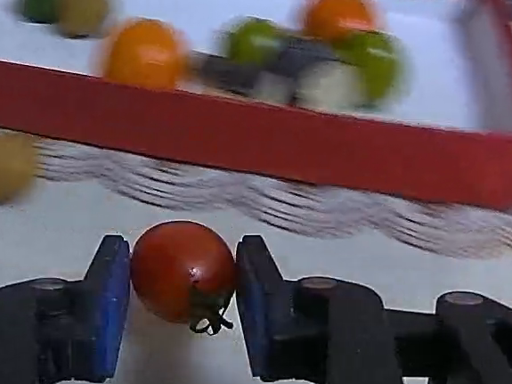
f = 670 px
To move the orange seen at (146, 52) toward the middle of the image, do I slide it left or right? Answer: right
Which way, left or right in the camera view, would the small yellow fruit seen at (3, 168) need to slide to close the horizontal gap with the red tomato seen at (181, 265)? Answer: right
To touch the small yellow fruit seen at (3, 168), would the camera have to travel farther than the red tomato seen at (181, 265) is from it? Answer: yes
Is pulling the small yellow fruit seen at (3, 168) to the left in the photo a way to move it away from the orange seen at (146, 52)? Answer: yes
